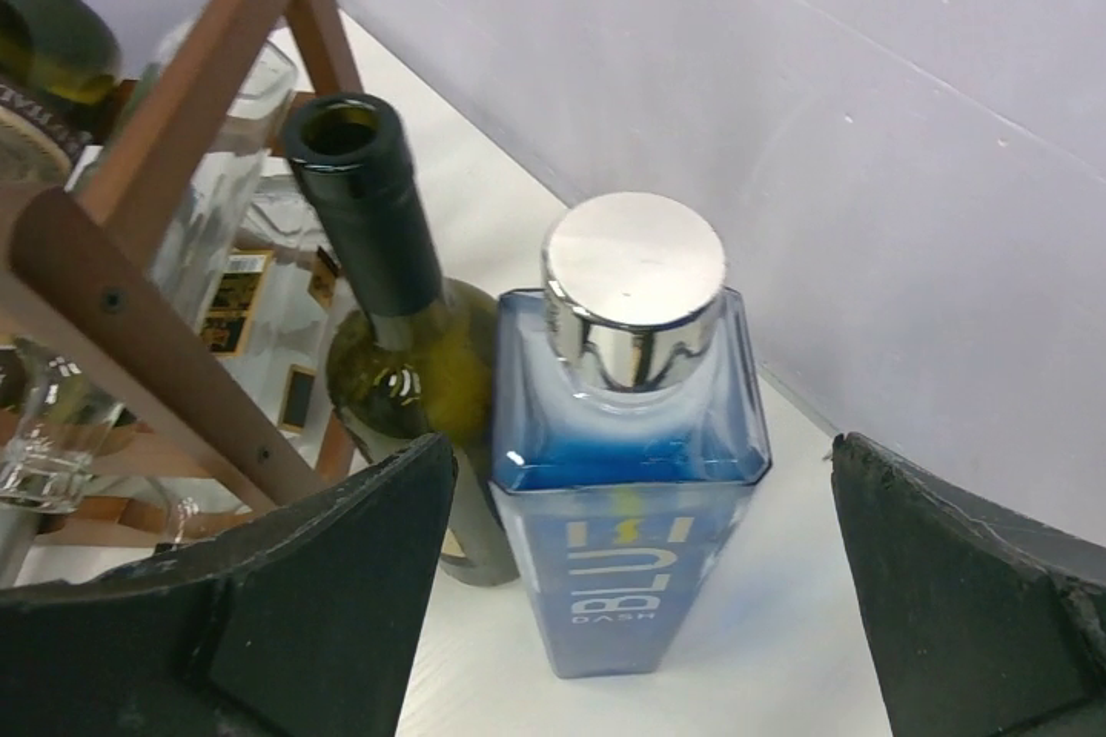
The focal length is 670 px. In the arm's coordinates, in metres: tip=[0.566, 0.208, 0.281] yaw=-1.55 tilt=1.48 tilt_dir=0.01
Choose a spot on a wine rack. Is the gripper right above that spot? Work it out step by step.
Wine rack: at (83, 303)
Spot straight below the gripper: (640, 445)
Error right in the picture ~ -0.158 m
Error up in the picture ~ 0.052 m
Picture right, in the arm's axes = (cos(yaw), sin(yaw)) = (cos(-1.55), sin(-1.55)) = (0.021, -1.000)
Picture up, in the arm's axes = (-sin(yaw), cos(yaw)) = (1.000, 0.021)
Move = error right * picture right + error up * picture up = -0.158 * (0.021, -1.000) + 0.052 * (1.000, 0.021) = (0.049, 0.159) m
Target = tip + move = (0.566, 0.208) + (0.049, 0.159) = (0.615, 0.367) m
Length of the move = sqrt(0.049**2 + 0.159**2) = 0.166 m
Lined up (within 0.02 m)? 0.166 >= 0.02, so no
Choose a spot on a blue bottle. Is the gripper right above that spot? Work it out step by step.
Blue bottle: at (630, 438)
Spot straight below the gripper: (640, 445)
Error right in the picture ~ -0.003 m
Error up in the picture ~ -0.006 m
Picture right, in the arm's axes = (cos(yaw), sin(yaw)) = (cos(-1.55), sin(-1.55)) = (0.021, -1.000)
Picture up, in the arm's axes = (-sin(yaw), cos(yaw)) = (1.000, 0.021)
Move = error right * picture right + error up * picture up = -0.003 * (0.021, -1.000) + (-0.006) * (1.000, 0.021) = (-0.006, 0.003) m
Target = tip + move = (0.566, 0.208) + (-0.006, 0.003) = (0.560, 0.211) m
Length of the move = sqrt((-0.006)**2 + 0.003**2) = 0.007 m
Lined up (within 0.02 m)? 0.007 < 0.02, so yes
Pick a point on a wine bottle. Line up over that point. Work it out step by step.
Wine bottle: at (409, 356)
Spot straight below the gripper: (640, 445)
Error right in the picture ~ -0.071 m
Error up in the picture ~ 0.056 m
Picture right, in the arm's axes = (cos(yaw), sin(yaw)) = (cos(-1.55), sin(-1.55)) = (0.021, -1.000)
Picture up, in the arm's axes = (-sin(yaw), cos(yaw)) = (1.000, 0.021)
Move = error right * picture right + error up * picture up = -0.071 * (0.021, -1.000) + 0.056 * (1.000, 0.021) = (0.055, 0.072) m
Target = tip + move = (0.566, 0.208) + (0.055, 0.072) = (0.621, 0.280) m
Length of the move = sqrt(0.055**2 + 0.072**2) = 0.091 m
Already lined up (within 0.02 m)? 0.091 >= 0.02, so no
